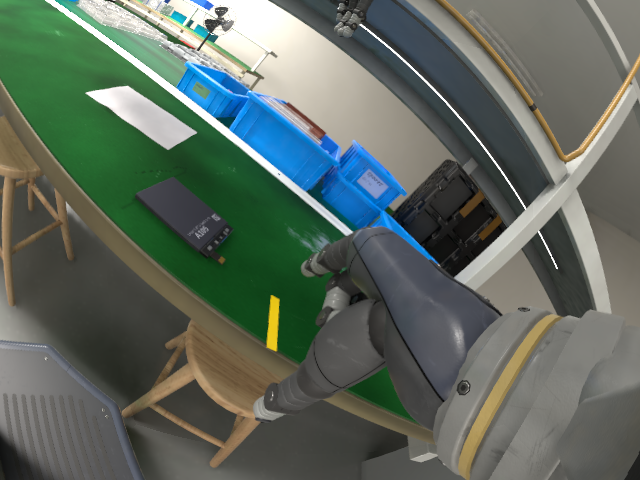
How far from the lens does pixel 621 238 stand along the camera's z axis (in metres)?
2.049

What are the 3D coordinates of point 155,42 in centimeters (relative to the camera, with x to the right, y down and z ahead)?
(-54.5, -65.5, 61.8)

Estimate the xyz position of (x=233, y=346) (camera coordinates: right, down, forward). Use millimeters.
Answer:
(-68, 84, 196)

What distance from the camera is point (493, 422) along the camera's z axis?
0.144 ft

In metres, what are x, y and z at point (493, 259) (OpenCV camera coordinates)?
(0.361, 0.041, 0.487)

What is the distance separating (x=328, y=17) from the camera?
659 mm

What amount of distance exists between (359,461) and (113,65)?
1.548 m

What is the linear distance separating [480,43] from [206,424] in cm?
119.8

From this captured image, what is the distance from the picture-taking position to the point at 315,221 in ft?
1.433

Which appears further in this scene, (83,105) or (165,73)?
(165,73)

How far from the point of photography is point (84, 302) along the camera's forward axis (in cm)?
65.8

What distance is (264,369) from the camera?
52.1cm

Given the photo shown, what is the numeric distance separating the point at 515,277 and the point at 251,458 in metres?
4.457

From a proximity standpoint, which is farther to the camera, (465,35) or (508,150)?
(508,150)

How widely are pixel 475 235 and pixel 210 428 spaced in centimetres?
100.2

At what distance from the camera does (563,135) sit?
7.435 ft

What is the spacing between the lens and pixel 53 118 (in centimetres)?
15.6

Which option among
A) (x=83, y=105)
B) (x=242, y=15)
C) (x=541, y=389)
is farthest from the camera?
(x=242, y=15)

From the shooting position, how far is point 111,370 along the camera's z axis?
59.2cm

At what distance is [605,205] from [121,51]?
470.4 centimetres

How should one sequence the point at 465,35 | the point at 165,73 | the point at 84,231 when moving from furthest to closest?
the point at 84,231, the point at 165,73, the point at 465,35

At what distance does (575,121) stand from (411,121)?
102.70 inches

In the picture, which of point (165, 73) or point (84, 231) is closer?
point (165, 73)
